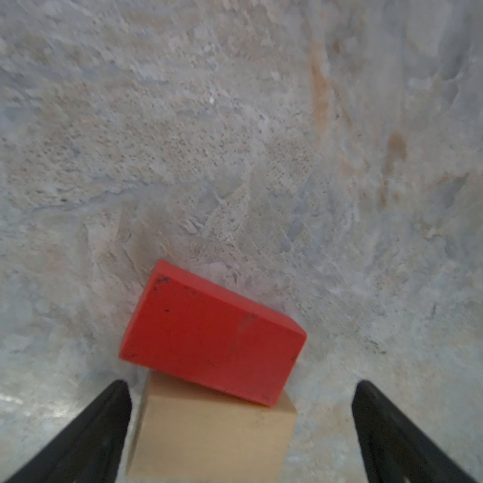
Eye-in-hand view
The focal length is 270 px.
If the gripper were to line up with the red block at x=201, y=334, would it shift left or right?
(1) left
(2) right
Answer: 1
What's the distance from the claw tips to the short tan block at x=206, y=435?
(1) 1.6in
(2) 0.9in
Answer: 2
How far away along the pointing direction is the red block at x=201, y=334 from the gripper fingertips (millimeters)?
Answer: 7mm
